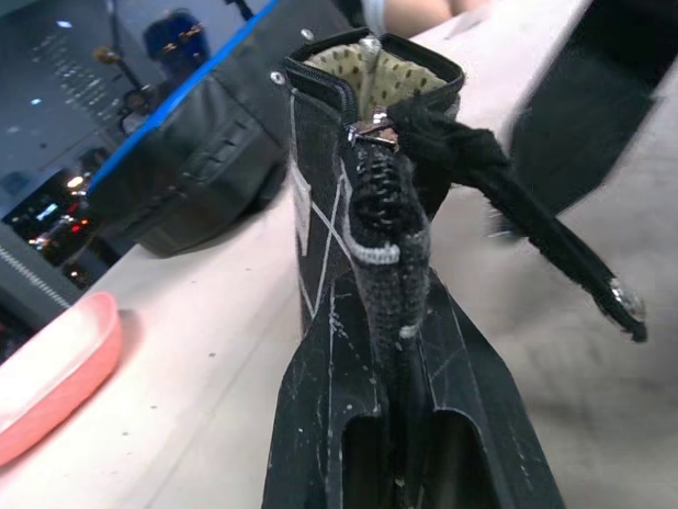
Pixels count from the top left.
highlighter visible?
No
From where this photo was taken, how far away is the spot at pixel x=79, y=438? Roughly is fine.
Roughly 274 mm
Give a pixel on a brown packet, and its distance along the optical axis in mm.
Not in frame
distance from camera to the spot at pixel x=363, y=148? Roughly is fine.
Roughly 74 mm
